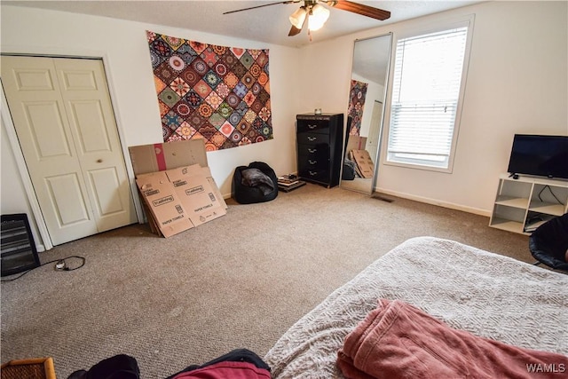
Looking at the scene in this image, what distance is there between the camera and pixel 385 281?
1.14m

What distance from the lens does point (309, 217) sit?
3285mm

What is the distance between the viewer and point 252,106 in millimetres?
4137

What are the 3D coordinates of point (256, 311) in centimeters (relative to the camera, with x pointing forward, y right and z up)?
(183, -19, -85)

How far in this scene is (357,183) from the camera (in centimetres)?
416

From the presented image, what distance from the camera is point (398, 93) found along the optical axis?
3584 millimetres

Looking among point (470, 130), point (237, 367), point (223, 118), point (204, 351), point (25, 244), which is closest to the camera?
point (237, 367)

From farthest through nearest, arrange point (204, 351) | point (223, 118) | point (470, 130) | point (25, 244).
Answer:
point (223, 118) → point (470, 130) → point (25, 244) → point (204, 351)

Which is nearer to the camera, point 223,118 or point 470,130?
point 470,130

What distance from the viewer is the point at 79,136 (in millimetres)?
2762

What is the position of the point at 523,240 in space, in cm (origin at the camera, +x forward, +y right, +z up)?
(259, 238, -51)

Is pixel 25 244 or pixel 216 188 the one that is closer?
pixel 25 244

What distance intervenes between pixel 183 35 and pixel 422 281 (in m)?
3.61

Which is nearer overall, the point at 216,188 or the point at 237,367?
the point at 237,367

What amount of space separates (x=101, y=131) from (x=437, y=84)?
4.00 meters

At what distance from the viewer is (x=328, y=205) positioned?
12.0 ft

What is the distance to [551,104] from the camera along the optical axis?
2.55 metres

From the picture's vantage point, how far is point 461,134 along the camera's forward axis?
314 centimetres

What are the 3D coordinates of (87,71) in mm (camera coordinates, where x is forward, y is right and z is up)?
(2699, -2036, 1222)

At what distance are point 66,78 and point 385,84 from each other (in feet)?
12.3

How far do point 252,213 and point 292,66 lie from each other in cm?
278

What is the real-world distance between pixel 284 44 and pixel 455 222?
143 inches

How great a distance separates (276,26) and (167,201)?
2.55 meters
